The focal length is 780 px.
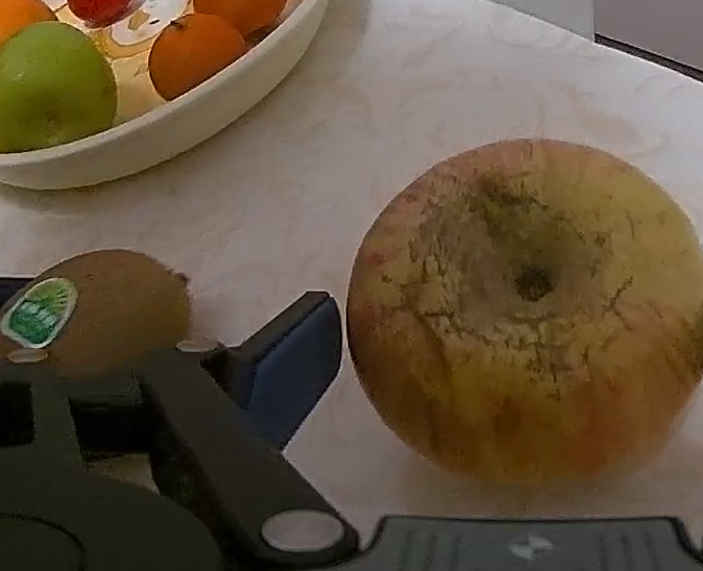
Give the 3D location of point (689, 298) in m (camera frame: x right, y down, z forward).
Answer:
(0.057, 0.004, 0.125)

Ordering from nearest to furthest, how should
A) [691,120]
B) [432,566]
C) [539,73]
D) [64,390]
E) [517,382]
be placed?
[432,566] → [64,390] → [517,382] → [691,120] → [539,73]

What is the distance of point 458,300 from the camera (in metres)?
0.133

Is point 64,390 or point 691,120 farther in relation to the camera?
point 691,120

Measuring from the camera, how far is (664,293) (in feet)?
0.411

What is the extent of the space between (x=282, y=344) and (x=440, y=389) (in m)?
0.029

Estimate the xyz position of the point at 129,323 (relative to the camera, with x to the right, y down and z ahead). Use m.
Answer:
(-0.054, 0.011, 0.185)

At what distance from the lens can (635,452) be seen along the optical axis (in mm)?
131

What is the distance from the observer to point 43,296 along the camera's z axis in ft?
0.613

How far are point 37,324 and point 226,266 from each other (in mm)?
69

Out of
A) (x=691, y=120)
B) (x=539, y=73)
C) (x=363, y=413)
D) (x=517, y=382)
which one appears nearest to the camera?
(x=517, y=382)

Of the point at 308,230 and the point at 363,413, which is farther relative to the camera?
the point at 308,230

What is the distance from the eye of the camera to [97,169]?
252 mm

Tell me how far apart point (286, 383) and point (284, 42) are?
16.1 cm

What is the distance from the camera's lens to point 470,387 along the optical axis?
0.130m

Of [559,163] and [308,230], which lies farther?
[308,230]

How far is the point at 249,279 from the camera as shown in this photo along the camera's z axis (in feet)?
0.750

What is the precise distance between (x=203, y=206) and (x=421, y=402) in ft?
0.468

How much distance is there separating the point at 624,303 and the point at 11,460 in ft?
0.322

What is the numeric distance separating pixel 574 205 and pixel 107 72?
192 mm

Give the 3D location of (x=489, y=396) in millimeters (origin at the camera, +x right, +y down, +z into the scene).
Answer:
(22, 19, 128)

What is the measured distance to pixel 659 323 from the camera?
0.125 m

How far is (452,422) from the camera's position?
0.434 feet
